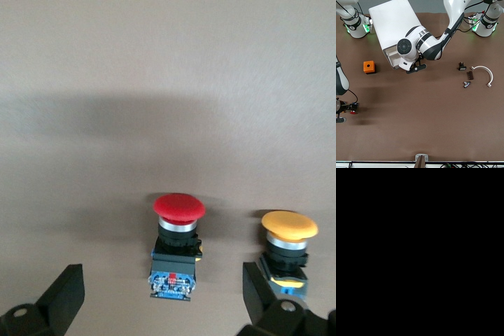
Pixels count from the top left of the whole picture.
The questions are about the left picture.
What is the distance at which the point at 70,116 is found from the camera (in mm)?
214

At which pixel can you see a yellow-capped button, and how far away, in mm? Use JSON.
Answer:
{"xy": [290, 225], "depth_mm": 190}

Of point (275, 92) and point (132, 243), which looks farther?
point (132, 243)

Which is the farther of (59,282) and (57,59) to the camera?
(57,59)

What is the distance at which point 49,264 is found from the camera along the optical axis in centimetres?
24.5

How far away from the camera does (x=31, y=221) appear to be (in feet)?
0.778

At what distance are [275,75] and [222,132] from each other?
0.055 meters

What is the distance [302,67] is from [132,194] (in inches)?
6.34

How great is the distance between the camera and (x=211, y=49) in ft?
0.633

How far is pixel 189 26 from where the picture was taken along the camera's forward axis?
0.191 m

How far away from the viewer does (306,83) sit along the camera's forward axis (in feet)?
0.628

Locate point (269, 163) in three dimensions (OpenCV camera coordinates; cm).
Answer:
(7.9, -0.3, 20.7)

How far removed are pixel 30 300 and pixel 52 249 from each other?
5.8 cm

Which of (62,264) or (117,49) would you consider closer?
(117,49)

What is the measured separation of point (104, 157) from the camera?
21.9cm

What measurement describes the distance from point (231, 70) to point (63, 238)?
19.4 cm

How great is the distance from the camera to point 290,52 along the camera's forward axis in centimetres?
18.8

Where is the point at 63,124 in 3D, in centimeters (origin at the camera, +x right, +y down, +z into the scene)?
(-8.1, -3.4, 21.6)
